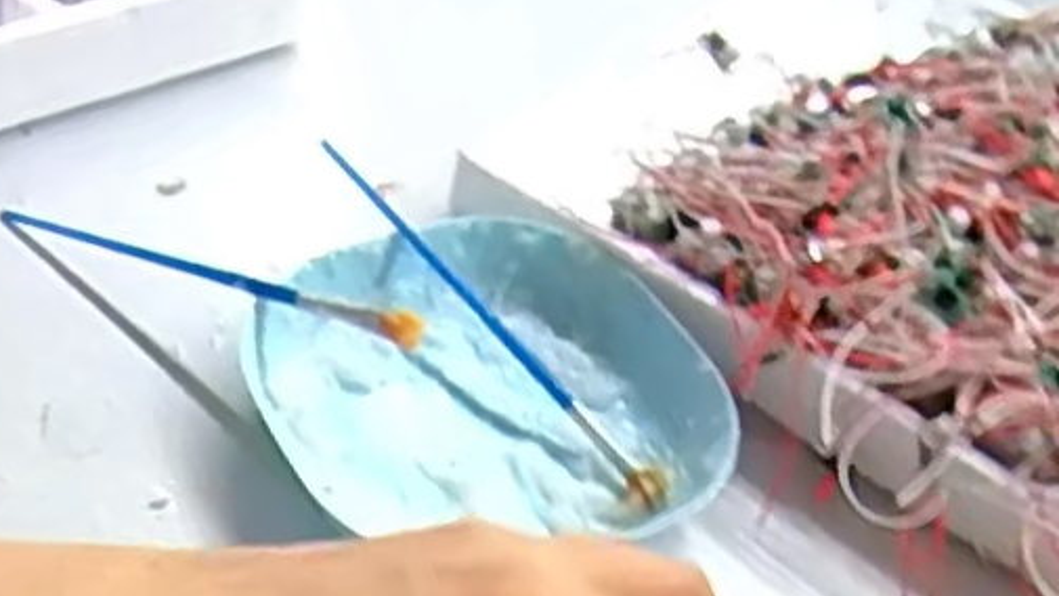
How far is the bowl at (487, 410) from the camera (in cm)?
39.7
